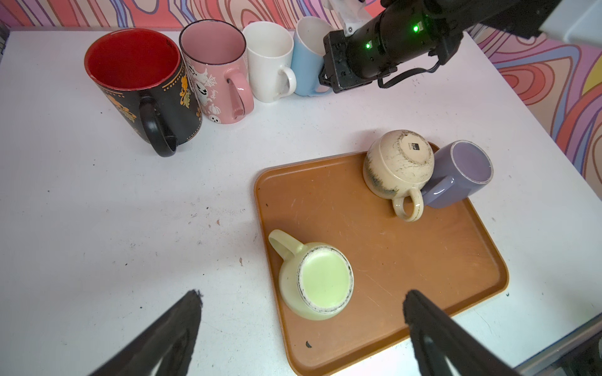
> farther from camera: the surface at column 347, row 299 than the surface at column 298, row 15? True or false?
False.
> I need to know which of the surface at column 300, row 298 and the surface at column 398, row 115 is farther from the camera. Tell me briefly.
That's the surface at column 398, row 115.
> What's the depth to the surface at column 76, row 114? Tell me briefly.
Around 33.6 cm.
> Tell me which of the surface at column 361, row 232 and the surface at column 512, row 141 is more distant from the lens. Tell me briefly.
the surface at column 512, row 141
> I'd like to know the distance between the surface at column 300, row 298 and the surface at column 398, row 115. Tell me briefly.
The distance is about 41.5 cm.
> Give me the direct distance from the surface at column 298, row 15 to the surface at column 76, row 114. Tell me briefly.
Around 49.1 cm, point to point.
